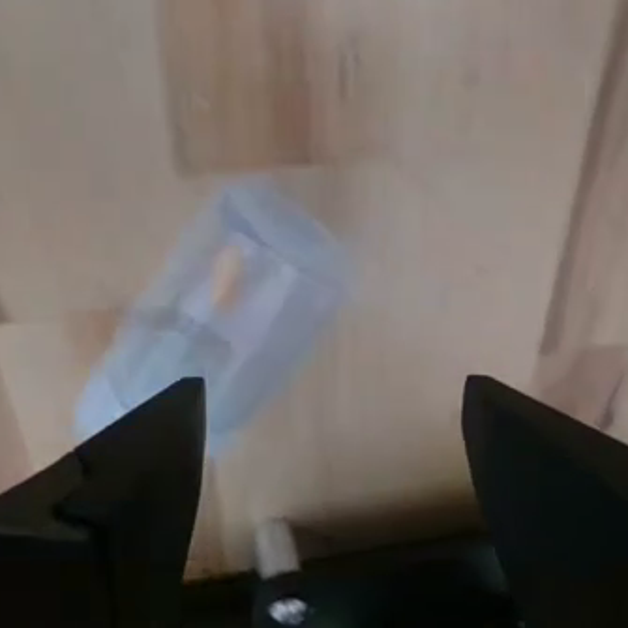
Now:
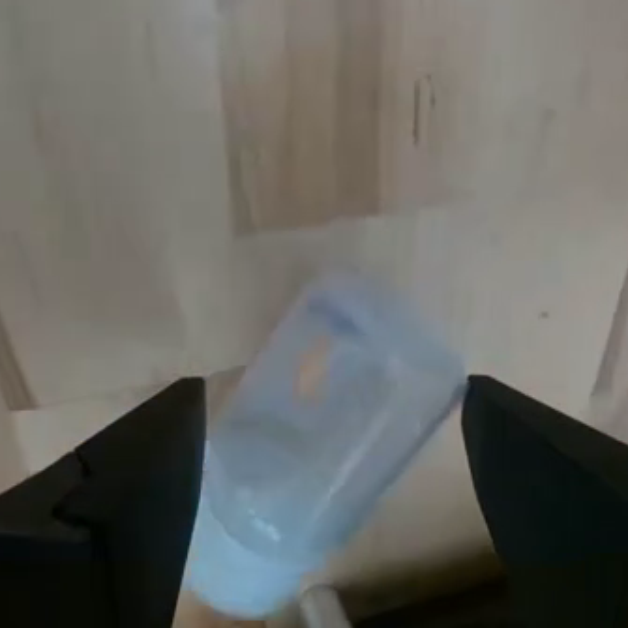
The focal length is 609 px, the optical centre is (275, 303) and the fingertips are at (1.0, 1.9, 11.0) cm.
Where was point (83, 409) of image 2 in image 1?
[49, 326]
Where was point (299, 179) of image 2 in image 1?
[233, 126]
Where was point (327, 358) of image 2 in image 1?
[261, 285]
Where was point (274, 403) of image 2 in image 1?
[205, 318]
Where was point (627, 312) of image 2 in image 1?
[570, 272]
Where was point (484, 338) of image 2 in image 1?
[422, 290]
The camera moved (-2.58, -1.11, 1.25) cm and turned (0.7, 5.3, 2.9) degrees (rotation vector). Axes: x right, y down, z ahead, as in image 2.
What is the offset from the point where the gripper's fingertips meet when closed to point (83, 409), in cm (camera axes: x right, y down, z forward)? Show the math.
Same point in image 1: (49, 326)
Lens distortion: small
With the camera's turn undone = (49, 326) rotated by (-0.7, -5.3, -2.9) degrees = (-16, 348)
Disparity in x = -16 − 83 = -99 px
Pixels from centre = -16 − 275 = -291 px
Depth = (focal length × move right − pixels from centre × move ahead) ÷ disparity = (609 × (-2.58) − (-291) × 1.25) ÷ (-99) = (-1571.22 − (-363.75)) ÷ (-99) = -1207.47 ÷ (-99) = 12.2 cm
Right of the camera = (x − centre x) × depth ÷ focal length = (83 − 275) × 12.2 ÷ 609 = -3.8 cm
Down from the camera = (y − centre y) × depth ÷ focal length = (409 − 303) × 12.2 ÷ 609 = 2.1 cm
From the fingertips = (right, down, depth) − fingertips = (-3.8, 2.1, 12.2) − (1.0, 1.9, 11.0) = (-4.8, 0.2, 1.2) cm
If I closed now, would that point be between the fingertips? maybe
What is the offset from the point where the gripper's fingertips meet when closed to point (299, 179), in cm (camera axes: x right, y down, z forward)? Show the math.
Same point in image 1: (233, 126)
Lens distortion: small
With the camera's turn undone = (233, 126) rotated by (-0.7, -5.3, -2.9) degrees = (167, 136)
Disparity in x = 167 − 299 = -132 px
Pixels from centre = 167 − 275 = -108 px
Depth = (focal length × move right − pixels from centre × move ahead) ÷ disparity = (609 × (-2.58) − (-108) × 1.25) ÷ (-132) = (-1571.22 − (-135)) ÷ (-132) = -1436.22 ÷ (-132) = 10.9 cm
Right of the camera = (x − centre x) × depth ÷ focal length = (299 − 275) × 10.9 ÷ 609 = 0.4 cm
Down from the camera = (y − centre y) × depth ÷ focal length = (179 − 303) × 10.9 ÷ 609 = -2.2 cm
From the fingertips = (right, down, depth) − fingertips = (0.4, -2.2, 10.9) − (1.0, 1.9, 11.0) = (-0.6, -4.1, -0.1) cm
If I closed now, would that point be between the fingertips? no
